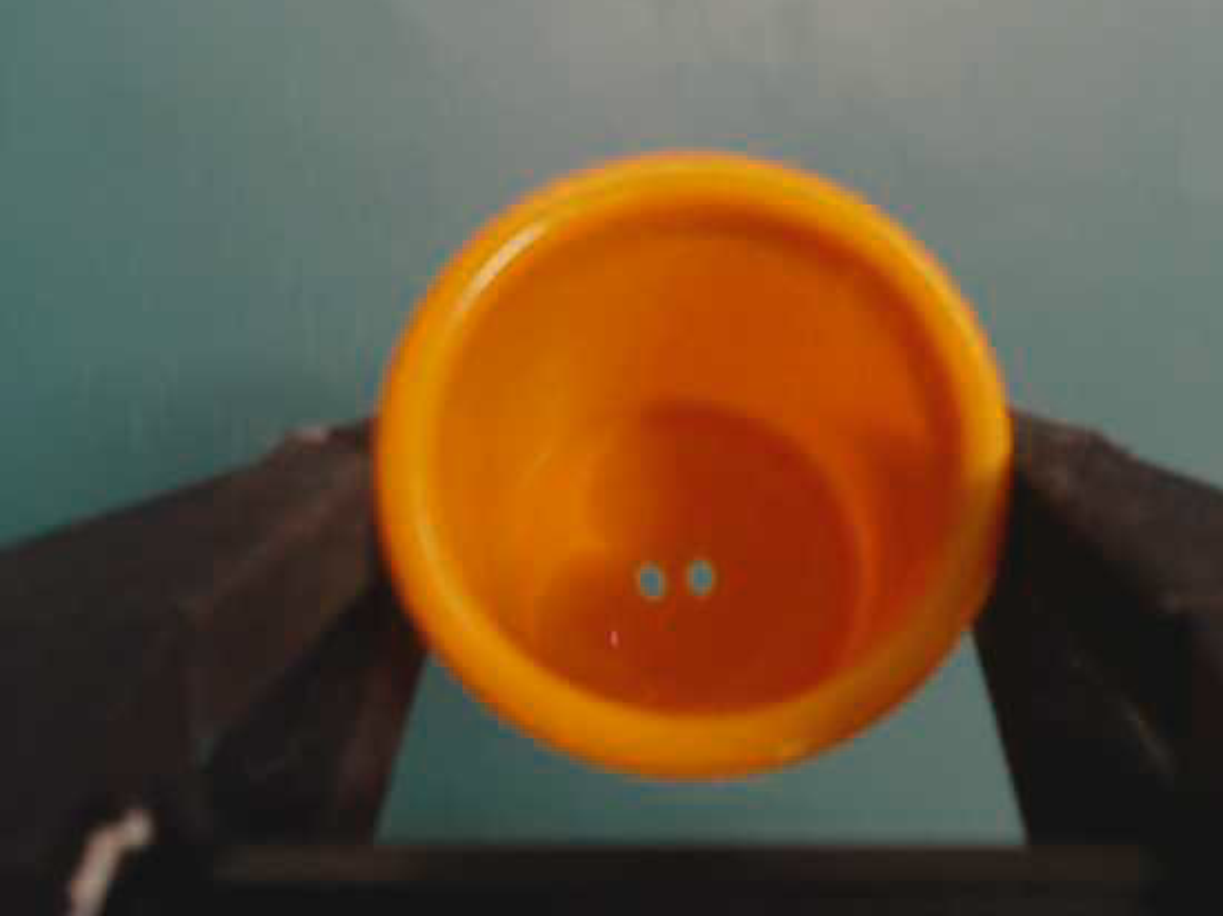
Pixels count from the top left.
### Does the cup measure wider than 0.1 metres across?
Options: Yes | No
No

